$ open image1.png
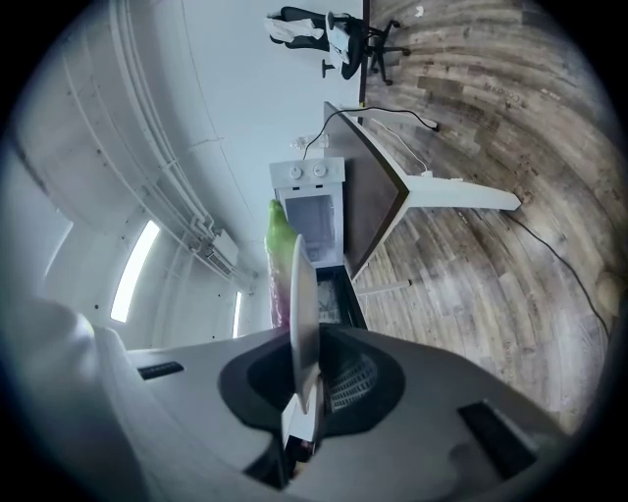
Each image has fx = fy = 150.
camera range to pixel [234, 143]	6 ft
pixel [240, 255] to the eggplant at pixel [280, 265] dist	15 ft
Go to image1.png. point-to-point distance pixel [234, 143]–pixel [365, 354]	9 ft
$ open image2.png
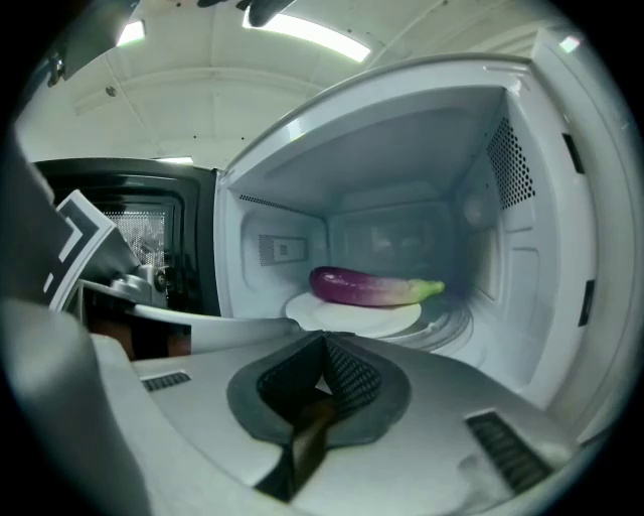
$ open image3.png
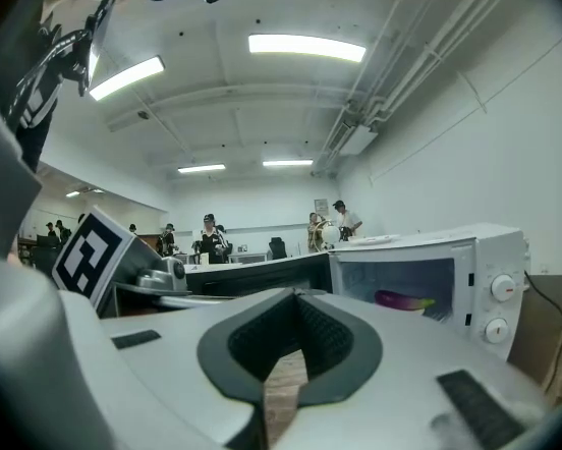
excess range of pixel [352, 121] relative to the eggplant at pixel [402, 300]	6 ft
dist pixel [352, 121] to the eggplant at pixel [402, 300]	10 ft
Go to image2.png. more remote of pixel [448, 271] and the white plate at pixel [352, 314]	Pixel [448, 271]
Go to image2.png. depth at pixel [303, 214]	1 ft
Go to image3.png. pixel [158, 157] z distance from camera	11 ft
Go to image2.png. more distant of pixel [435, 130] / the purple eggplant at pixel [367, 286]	The purple eggplant at pixel [367, 286]
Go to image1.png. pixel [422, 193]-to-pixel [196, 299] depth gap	8 ft
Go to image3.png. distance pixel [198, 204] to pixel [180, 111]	9 ft
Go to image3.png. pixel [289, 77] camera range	6 ft
